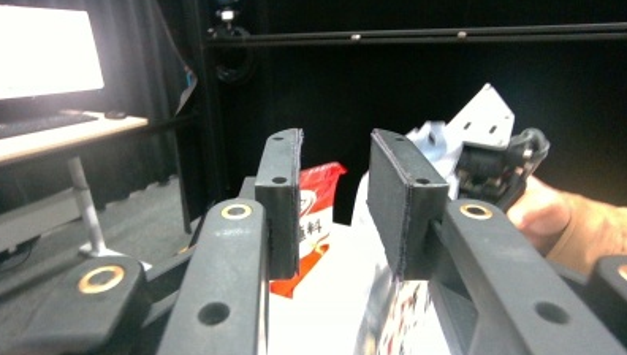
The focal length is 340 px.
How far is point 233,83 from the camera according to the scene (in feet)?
4.90

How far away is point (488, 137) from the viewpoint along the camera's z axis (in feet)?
0.95

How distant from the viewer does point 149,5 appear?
7.466 ft

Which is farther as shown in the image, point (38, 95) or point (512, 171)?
point (38, 95)

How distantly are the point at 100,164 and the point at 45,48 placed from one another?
38.45 inches

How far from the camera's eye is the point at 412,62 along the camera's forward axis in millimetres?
1115

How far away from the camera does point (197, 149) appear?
1569mm

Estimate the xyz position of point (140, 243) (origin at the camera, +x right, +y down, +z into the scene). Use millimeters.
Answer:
(-974, 370, 1927)

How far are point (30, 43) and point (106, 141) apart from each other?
62.8 centimetres

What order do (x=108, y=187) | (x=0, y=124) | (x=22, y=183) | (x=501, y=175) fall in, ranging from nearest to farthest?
(x=501, y=175), (x=0, y=124), (x=22, y=183), (x=108, y=187)

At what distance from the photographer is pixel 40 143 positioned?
3.612ft

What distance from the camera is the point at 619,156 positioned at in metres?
0.93

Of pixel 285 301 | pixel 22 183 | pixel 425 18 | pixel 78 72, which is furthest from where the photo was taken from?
pixel 22 183

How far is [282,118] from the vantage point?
56.16 inches

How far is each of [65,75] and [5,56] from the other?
0.704 feet

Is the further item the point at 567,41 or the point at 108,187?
the point at 108,187

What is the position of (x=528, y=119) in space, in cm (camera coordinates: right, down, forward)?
(63.4, -17.1, 100.7)

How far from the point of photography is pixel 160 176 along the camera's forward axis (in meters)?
2.68

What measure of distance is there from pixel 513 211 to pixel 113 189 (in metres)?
2.59

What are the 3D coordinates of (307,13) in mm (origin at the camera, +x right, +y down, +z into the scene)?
(-20, -605, 1260)

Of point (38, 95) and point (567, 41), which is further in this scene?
point (38, 95)

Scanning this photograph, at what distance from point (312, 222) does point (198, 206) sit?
1266 mm

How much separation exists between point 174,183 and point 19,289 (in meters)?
1.29
